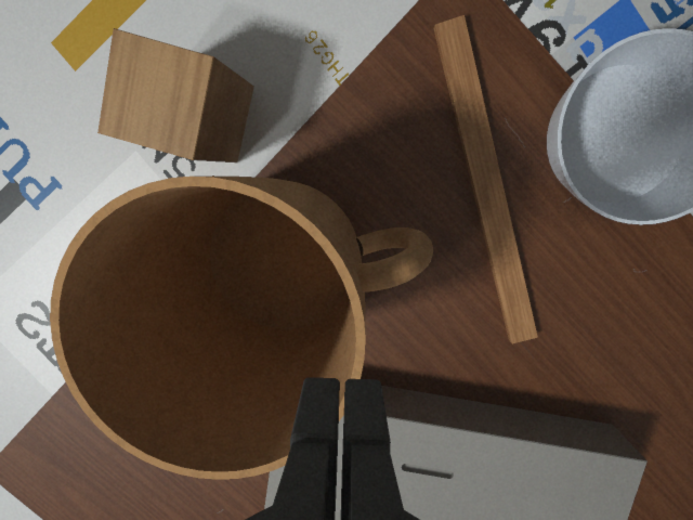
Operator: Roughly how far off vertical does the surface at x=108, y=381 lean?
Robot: 0 deg
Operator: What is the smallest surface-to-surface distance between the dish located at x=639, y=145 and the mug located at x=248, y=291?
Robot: 7.5 cm
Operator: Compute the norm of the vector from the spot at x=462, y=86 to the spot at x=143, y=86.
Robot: 15.2 cm
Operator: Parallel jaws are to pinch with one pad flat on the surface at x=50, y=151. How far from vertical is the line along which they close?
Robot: 0 deg
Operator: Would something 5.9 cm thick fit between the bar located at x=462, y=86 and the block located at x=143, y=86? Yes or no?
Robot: Yes
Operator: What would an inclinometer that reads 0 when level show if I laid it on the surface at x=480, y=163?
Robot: 0 deg
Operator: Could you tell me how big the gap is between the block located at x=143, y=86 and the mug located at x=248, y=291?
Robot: 1.2 cm
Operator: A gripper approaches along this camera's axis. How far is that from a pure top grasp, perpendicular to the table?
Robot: 12 deg
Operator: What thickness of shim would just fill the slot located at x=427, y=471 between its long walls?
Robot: 0.5 cm
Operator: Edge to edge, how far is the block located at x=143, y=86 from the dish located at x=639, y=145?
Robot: 15.2 cm
